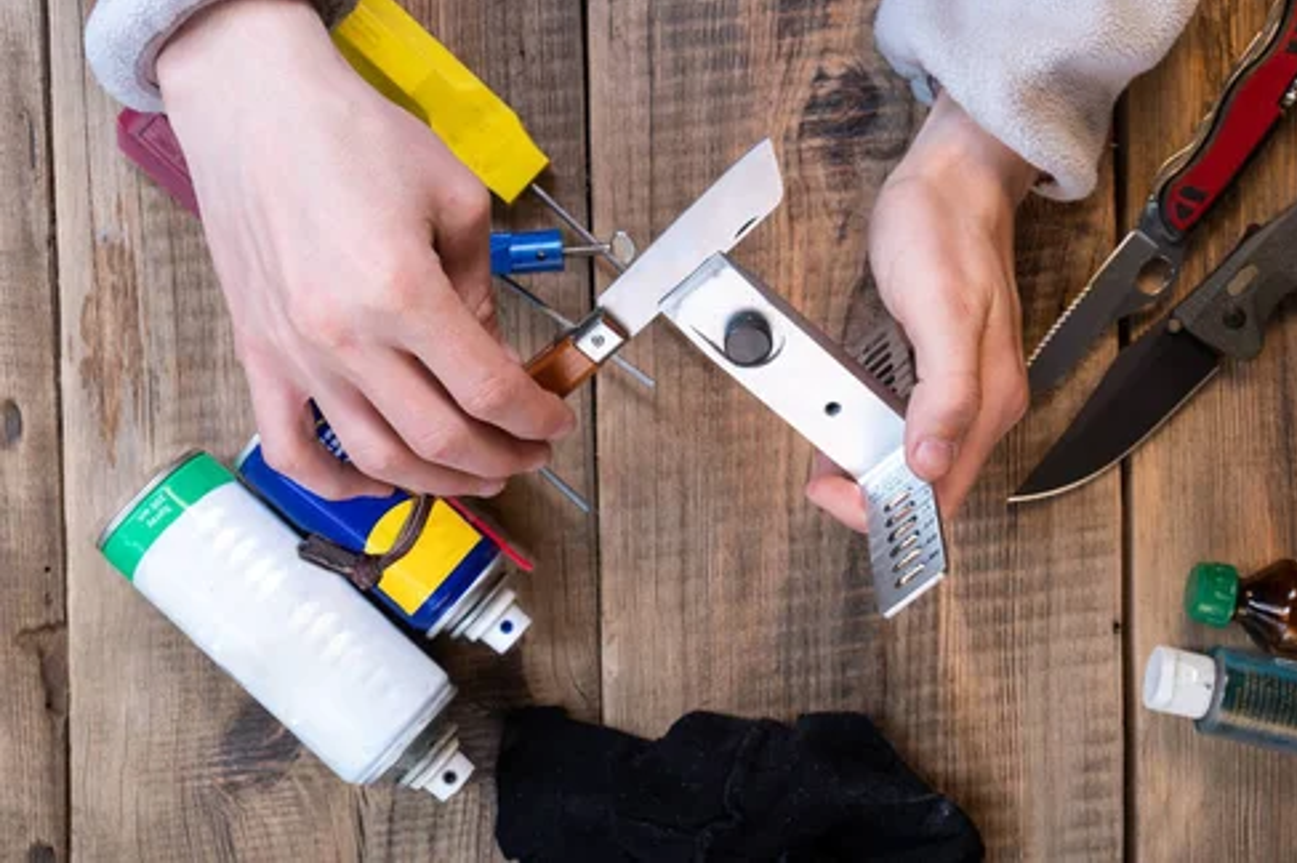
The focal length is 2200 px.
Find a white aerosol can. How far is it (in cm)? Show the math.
Pixel: (288, 629)
Edge pixels: (139, 494), (459, 787)
Span in the image = √((459 − 139)² + (787 − 494)²) = 434 px
Real span ≈ 15.9 cm
Depth = focal length × real span ÷ span in the image = 2200 × 15.9 ÷ 434 = 80.6 cm
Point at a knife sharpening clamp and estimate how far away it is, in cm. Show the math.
Pixel: (821, 414)
Edge pixels: (704, 265), (944, 574)
Span in the image = √((944 − 704)² + (574 − 265)²) = 391 px
Real span ≈ 12.5 cm
Depth = focal length × real span ÷ span in the image = 2200 × 12.5 ÷ 391 = 70.3 cm
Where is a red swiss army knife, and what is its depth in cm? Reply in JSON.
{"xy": [1199, 174], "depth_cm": 83.9}
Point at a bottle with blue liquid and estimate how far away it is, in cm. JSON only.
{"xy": [1285, 707], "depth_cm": 83.8}
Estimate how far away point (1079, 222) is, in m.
0.854
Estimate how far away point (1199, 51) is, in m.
0.853
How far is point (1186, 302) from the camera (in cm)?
83.7
